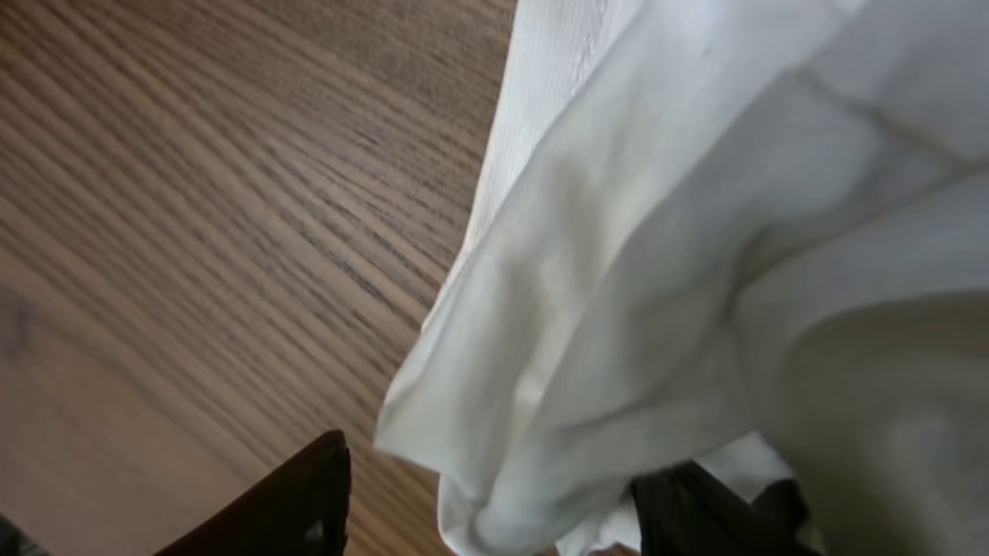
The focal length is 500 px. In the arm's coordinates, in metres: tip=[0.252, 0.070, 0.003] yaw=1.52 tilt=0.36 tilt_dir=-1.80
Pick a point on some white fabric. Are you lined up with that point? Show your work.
White fabric: pixel (719, 280)
Spot straight below the gripper: (509, 422)
Offset right in the image ≈ 0.034 m
Offset up in the image ≈ 0.036 m
Image right, in the arm's axes = (cos(yaw), sin(yaw)) = (cos(1.52), sin(1.52)) = (0.051, 0.999)
Image up, in the arm's axes = (-sin(yaw), cos(yaw)) = (-0.999, 0.051)
Move = offset right × image right + offset up × image up = 0.034 × (0.051, 0.999) + 0.036 × (-0.999, 0.051) = (-0.034, 0.036) m
Goal = tip + move = (0.252, 0.070) + (-0.034, 0.036) = (0.218, 0.106) m
Length of the move = √((-0.034)² + 0.036²) = 0.050 m
Lined up (within 0.02 m)? 0.050 ≥ 0.02, so no
